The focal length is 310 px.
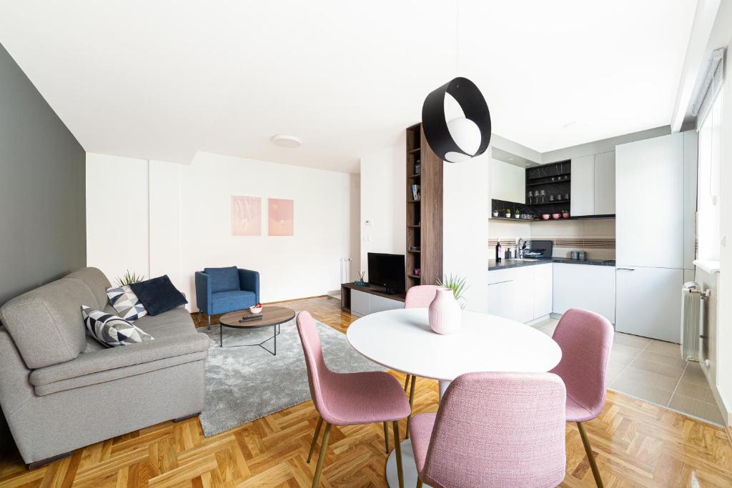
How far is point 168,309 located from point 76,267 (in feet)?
4.85

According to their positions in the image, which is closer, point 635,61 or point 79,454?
point 79,454

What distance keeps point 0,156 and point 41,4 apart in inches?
36.8

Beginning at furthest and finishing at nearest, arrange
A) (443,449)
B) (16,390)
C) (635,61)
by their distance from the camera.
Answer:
(635,61) > (16,390) > (443,449)

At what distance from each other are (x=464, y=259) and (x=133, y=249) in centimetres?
468

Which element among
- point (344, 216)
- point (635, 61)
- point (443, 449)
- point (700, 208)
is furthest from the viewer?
point (344, 216)

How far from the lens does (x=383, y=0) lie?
5.66ft

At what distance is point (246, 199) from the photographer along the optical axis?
17.4 feet

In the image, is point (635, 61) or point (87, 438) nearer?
point (87, 438)

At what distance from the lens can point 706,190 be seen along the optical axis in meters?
3.05

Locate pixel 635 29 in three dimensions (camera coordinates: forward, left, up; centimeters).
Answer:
(202, -175, 140)

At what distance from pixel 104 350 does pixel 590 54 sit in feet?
12.5

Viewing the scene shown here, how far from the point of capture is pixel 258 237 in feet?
17.9

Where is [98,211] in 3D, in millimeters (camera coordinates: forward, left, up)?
(4336, 3741, 459)

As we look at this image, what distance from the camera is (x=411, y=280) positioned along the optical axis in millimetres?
4023

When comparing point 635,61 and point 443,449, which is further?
point 635,61

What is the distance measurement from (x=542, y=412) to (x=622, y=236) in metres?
3.95

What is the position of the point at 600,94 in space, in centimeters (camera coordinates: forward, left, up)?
(293, -221, 141)

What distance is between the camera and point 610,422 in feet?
6.63

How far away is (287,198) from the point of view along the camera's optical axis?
5.73 m

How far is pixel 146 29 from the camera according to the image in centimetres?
193

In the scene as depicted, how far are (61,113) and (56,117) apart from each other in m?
0.09

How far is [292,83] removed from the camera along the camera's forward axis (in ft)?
8.78
